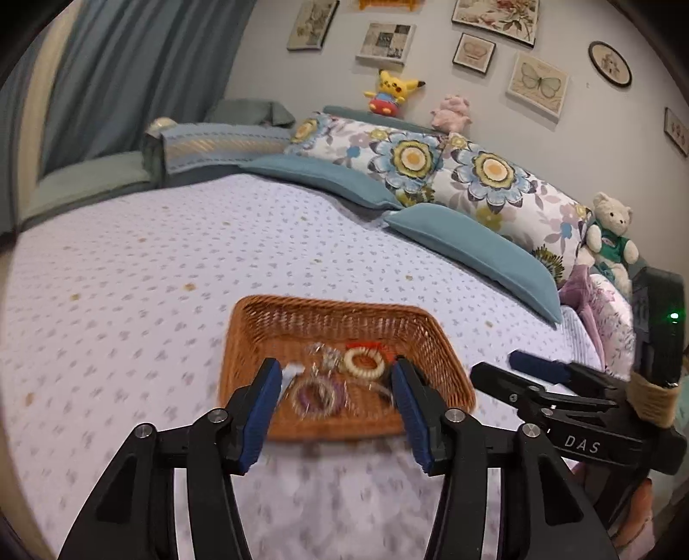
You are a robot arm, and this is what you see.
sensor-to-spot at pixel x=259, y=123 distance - 140.5 cm
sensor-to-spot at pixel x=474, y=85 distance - 84.8 cm
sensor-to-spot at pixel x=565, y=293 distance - 69.1 cm
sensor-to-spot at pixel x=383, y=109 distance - 105.7 cm
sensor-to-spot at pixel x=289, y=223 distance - 70.4 cm
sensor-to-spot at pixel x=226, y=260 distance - 48.7 cm
